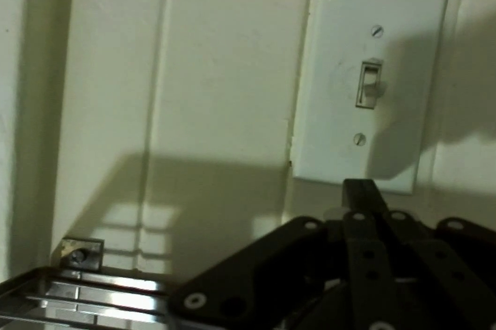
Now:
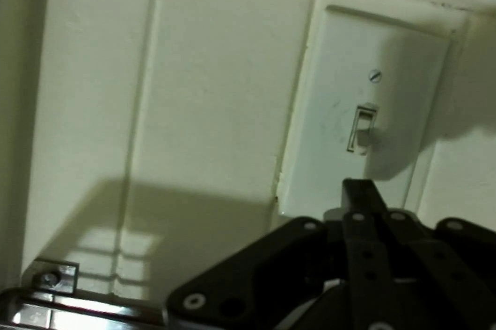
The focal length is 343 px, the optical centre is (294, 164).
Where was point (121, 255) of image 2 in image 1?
[143, 230]
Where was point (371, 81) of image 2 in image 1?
[373, 36]
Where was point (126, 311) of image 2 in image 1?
[149, 285]
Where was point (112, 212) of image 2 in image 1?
[134, 187]
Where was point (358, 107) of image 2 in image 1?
[363, 63]
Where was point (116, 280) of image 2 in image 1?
[139, 255]
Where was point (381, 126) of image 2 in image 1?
[387, 79]
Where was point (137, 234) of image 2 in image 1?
[158, 207]
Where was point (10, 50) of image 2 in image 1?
[40, 39]
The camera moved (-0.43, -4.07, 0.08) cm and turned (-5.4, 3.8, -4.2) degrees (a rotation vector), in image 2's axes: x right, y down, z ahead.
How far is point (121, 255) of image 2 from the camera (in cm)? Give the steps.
Same point in image 1: (143, 230)
Lens distortion: small
Without the rotation = (143, 230) rotated by (5.4, -3.8, 4.2) degrees = (114, 186)
Shift in y = 186 - 255 = -69 px
Pixels from centre = 186 - 164 = 22 px
Depth = (focal length * move down - pixels from centre * move ahead) / shift = (343 * (-4.07) - 22 * 0.08) / (-69) = (-1396.01 - 1.76) / (-69) = -1397.77 / (-69) = 20.3 cm
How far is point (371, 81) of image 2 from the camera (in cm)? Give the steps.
Same point in image 1: (373, 36)
Lens distortion: small
Without the rotation = (373, 36) rotated by (5.4, -3.8, 4.2) degrees = (363, 5)
Shift in y = 5 - 81 = -76 px
Pixels from centre = 5 - 164 = -159 px
Depth = (focal length * move down - pixels from centre * move ahead) / shift = (343 * (-4.07) - (-159) * 0.08) / (-76) = (-1396.01 - (-12.72)) / (-76) = -1383.29 / (-76) = 18.2 cm
